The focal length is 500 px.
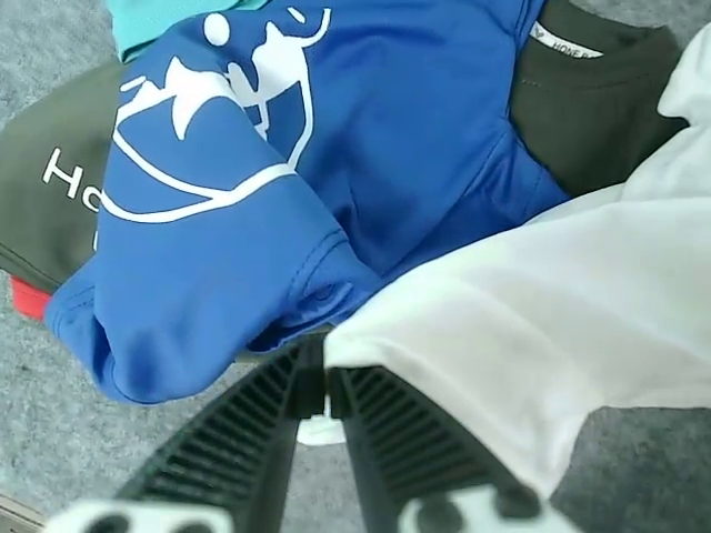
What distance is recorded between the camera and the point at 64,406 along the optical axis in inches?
11.70

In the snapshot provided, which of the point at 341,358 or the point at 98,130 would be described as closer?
the point at 341,358

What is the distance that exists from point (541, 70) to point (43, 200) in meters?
0.245

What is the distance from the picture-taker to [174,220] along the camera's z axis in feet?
0.574

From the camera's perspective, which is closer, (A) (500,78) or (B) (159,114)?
(B) (159,114)

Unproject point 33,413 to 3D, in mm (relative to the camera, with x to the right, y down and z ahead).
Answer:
(-191, 87, 301)

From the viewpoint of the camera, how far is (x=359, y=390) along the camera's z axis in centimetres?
10.9

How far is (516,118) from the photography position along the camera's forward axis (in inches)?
9.09

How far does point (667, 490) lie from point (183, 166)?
0.835ft

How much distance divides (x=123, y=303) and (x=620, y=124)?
8.80 inches

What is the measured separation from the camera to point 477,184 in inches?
8.66

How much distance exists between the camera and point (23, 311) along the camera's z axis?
0.944ft

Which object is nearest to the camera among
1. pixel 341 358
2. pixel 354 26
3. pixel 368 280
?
pixel 341 358

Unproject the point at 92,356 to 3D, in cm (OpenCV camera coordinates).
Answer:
(-11.0, 3.8, 21.3)

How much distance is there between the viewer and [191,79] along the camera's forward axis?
7.15 inches

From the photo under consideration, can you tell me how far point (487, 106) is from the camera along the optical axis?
219 mm

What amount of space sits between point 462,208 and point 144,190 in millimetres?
130

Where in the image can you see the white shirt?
(557, 323)
